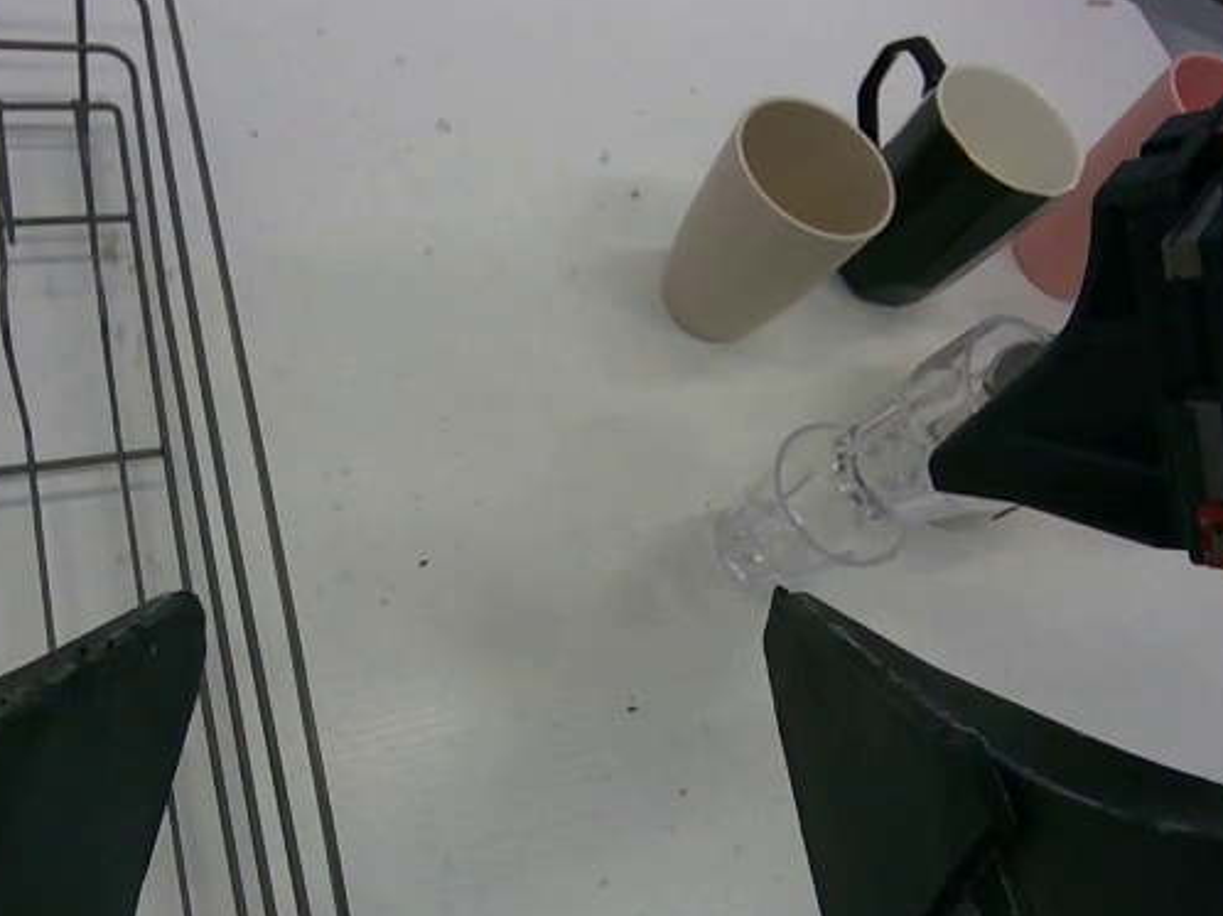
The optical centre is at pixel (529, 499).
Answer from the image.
<question>Determine the 3D coordinates of the greyish-beige cup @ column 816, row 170 in the camera frame, defined as x right, y down, z forward, and express them in centimetres.</question>
<answer>[13.4, -15.3, 44.5]</answer>
